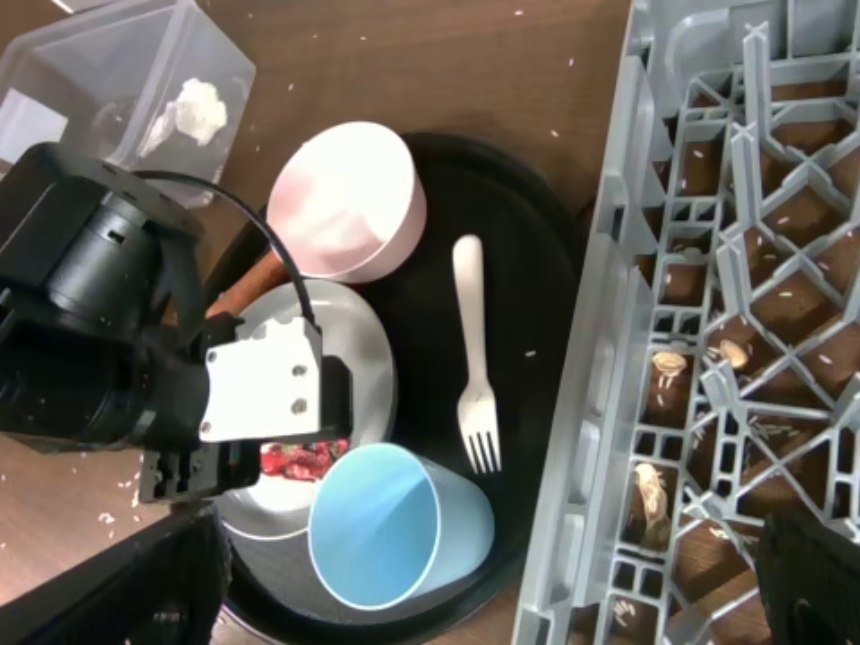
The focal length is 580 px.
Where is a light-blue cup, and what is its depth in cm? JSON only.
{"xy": [400, 536], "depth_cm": 33.6}
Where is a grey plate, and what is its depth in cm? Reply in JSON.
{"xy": [264, 509], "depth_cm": 40.8}
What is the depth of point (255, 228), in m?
0.51
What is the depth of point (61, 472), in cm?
53.7
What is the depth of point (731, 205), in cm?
33.0
